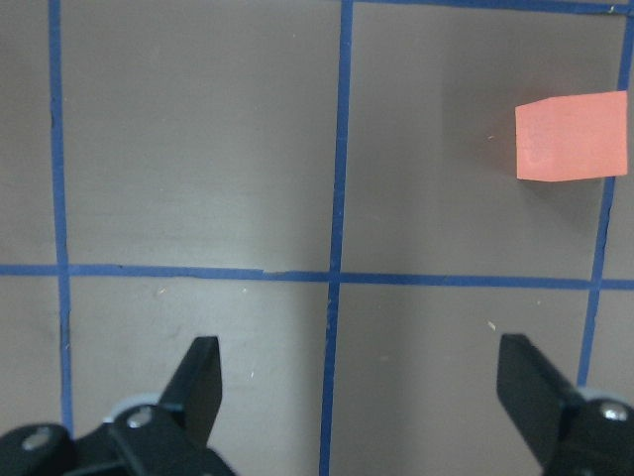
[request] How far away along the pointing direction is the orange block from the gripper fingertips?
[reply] 209 mm or so.
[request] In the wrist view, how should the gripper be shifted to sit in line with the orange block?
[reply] 167 mm right and 73 mm up.
